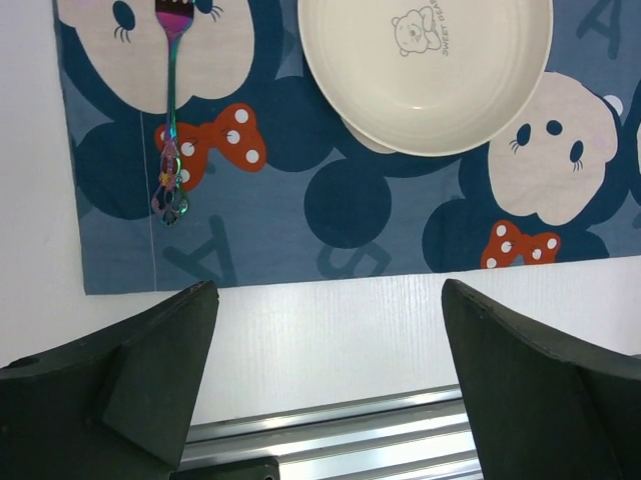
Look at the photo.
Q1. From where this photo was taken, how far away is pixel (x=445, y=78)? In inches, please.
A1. 12.5 inches

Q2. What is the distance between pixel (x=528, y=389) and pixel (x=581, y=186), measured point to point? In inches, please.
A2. 13.5 inches

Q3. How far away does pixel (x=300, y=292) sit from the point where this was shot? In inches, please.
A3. 12.6 inches

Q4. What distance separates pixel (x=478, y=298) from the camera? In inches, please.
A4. 4.7 inches

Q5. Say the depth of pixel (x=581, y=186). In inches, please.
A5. 14.0 inches

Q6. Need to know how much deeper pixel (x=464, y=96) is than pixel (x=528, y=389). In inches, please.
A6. 9.3 inches

